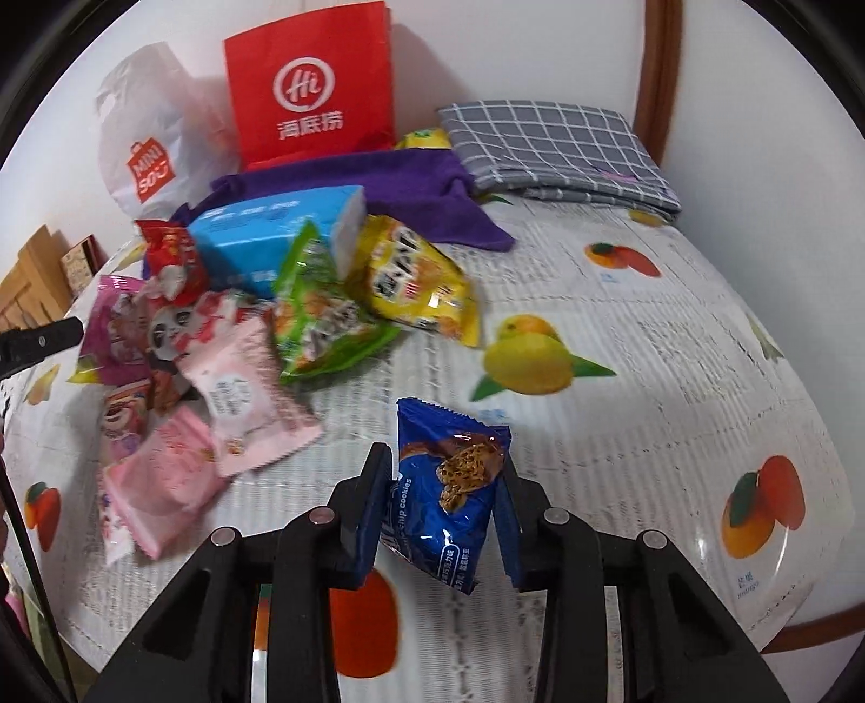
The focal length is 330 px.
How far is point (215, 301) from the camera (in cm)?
16.8
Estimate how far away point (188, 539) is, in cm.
10.9
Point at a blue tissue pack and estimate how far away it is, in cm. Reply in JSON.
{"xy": [271, 238], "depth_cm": 17.5}
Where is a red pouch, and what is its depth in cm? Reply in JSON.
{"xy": [173, 260], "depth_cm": 14.4}
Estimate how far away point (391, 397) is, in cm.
16.5
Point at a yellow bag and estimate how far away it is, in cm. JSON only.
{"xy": [417, 282], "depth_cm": 17.5}
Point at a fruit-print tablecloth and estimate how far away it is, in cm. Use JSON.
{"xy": [622, 390], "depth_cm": 16.8}
